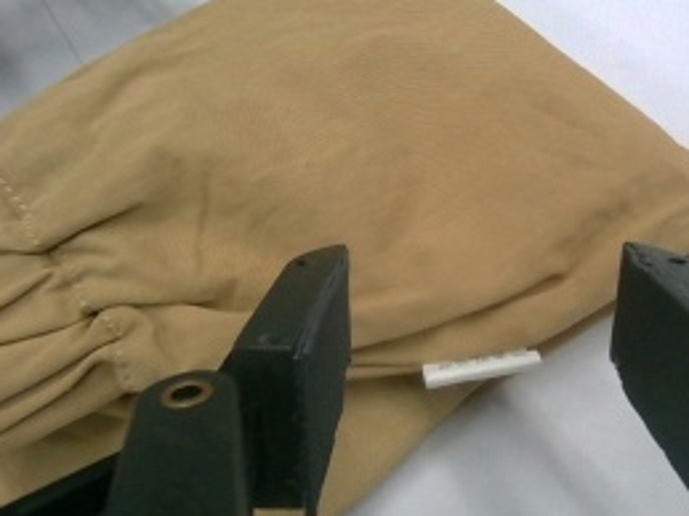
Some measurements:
Depth of the small white label seen at (480, 365) from the viewer? A rough figure will do.
14 cm
Tell me how far into the scene the spot at pixel (432, 27) sits, measured from the camera. A rough figure will do.
21 cm
How far is the small white label seen at (480, 365) located from the spot at pixel (405, 224)? A rough figure will do.
5 cm
Between the spot at pixel (578, 394) and the spot at pixel (504, 168), which is further from where the shot was taken?
The spot at pixel (504, 168)
Need depth of the spot at pixel (597, 349) from the camera. A rough figure will do.
15 cm
